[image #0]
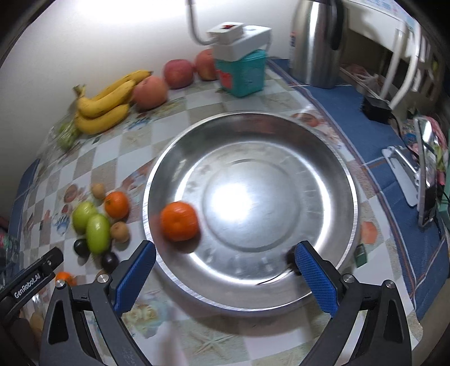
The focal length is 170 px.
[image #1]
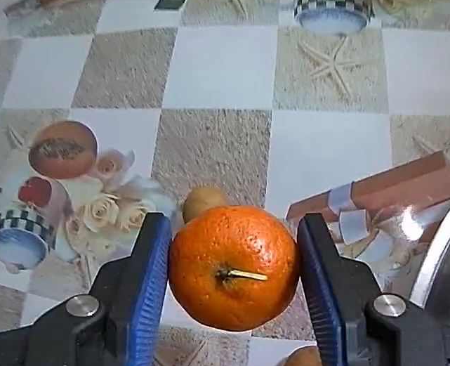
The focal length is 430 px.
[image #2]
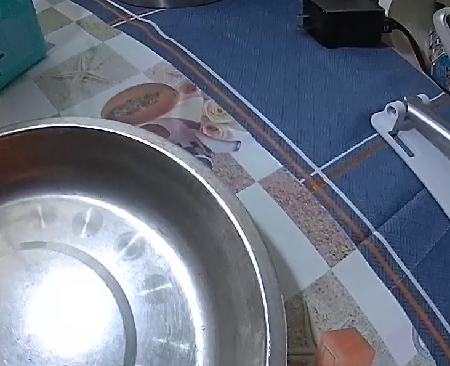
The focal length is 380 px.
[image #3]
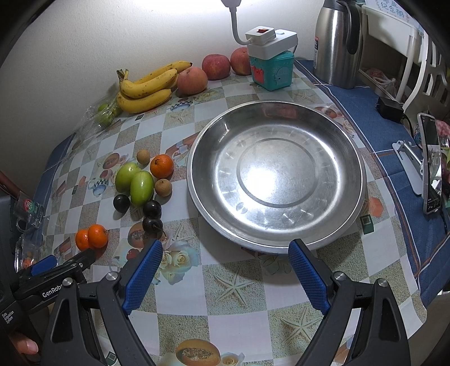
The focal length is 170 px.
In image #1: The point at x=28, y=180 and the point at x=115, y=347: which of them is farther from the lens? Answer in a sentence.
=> Ranking the point at x=28, y=180 and the point at x=115, y=347 by depth, the farther comes out as the point at x=28, y=180.
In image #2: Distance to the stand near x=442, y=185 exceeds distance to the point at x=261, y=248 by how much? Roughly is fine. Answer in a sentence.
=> Seen from the camera, the stand near x=442, y=185 lies further off than the point at x=261, y=248 by about 0.08 m.
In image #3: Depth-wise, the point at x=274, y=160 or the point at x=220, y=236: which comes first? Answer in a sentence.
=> Of the point at x=274, y=160 and the point at x=220, y=236, the one in front from the camera's view is the point at x=220, y=236.
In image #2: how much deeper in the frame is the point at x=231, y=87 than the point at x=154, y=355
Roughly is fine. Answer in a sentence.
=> Seen from the camera, the point at x=231, y=87 lies further off than the point at x=154, y=355 by about 0.11 m.
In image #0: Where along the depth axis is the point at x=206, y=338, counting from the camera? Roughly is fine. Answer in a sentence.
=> The z-distance from the camera to the point at x=206, y=338 is 0.13 m.
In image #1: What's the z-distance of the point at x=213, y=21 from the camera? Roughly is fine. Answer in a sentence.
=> From where the picture was taken, the point at x=213, y=21 is about 0.27 m away.
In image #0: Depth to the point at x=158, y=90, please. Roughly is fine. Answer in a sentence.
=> The distance from the camera to the point at x=158, y=90 is 0.27 m.
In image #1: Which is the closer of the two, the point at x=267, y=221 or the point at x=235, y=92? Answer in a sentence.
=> Of the point at x=267, y=221 and the point at x=235, y=92, the lower depth value goes to the point at x=267, y=221.
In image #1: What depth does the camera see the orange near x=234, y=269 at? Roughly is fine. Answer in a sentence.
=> The image puts the orange near x=234, y=269 at a depth of 0.11 m.
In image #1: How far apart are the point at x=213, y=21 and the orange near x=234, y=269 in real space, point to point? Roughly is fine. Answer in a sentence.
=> A straight line from the point at x=213, y=21 to the orange near x=234, y=269 would be 0.21 m long.
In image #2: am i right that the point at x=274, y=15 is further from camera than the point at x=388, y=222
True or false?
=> True
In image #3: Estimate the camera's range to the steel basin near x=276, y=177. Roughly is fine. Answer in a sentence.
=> From the lens, the steel basin near x=276, y=177 is about 0.22 m away.
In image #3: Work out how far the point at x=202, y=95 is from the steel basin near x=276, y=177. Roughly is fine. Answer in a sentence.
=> The distance of the point at x=202, y=95 from the steel basin near x=276, y=177 is about 0.26 m.
